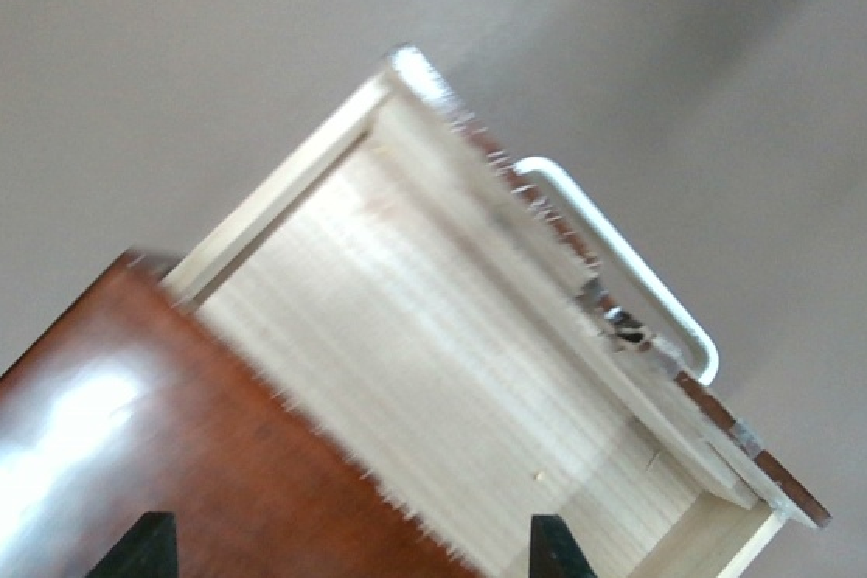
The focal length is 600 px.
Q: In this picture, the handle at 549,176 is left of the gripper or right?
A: right
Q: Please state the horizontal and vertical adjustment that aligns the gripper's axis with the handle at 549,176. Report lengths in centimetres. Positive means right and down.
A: 13.1, -14.5
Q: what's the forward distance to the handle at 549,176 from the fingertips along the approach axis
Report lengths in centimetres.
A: 30.8
